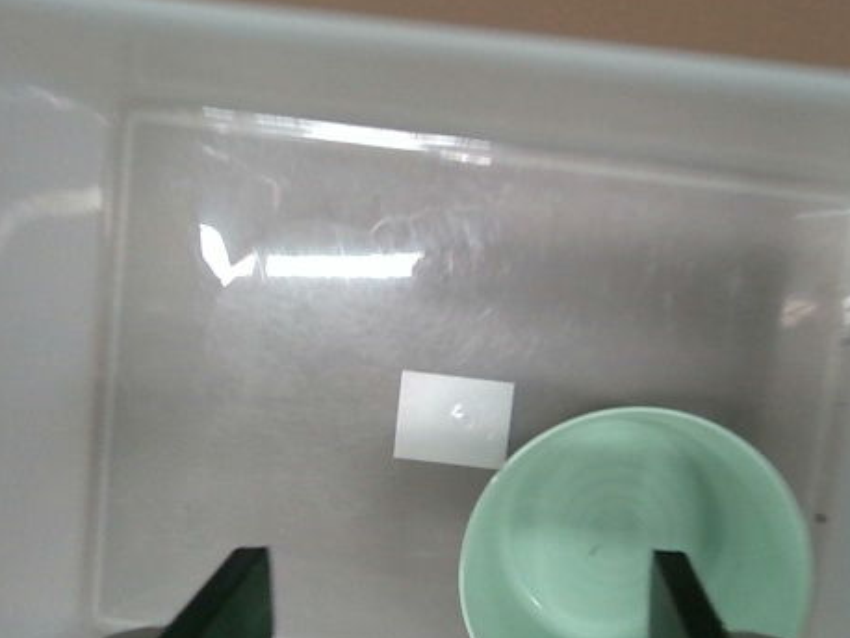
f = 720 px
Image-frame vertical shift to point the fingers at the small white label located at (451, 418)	up
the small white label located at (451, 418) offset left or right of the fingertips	0.4 inches to the left
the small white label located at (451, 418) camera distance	11.3 inches
